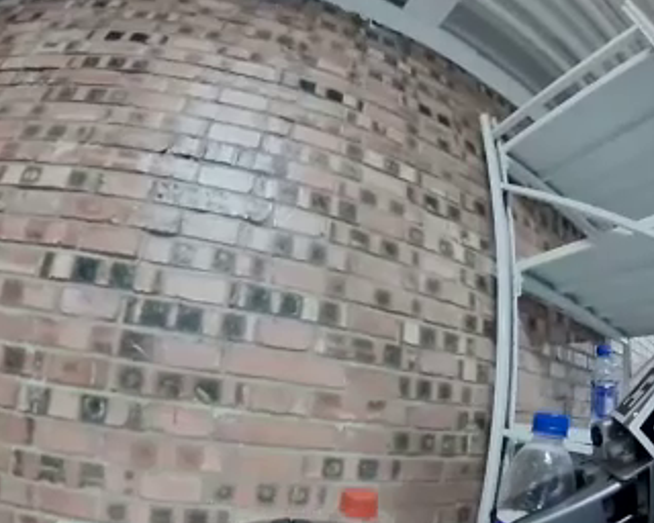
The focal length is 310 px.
the red cap at (358, 505) ↔ the blue-capped bottle at (540, 462) distance (cm):
15
farther of the spot at pixel (542, 278) and the blue-capped bottle at (540, 462):
spot at pixel (542, 278)
Distance (the spot at pixel (395, 186), the spot at pixel (43, 338)) (cm):
83
closer to camera (the spot at pixel (43, 338) vs the red cap at (358, 505)):
red cap at (358, 505)
the spot at pixel (395, 186) depth from viewpoint (cm):
81
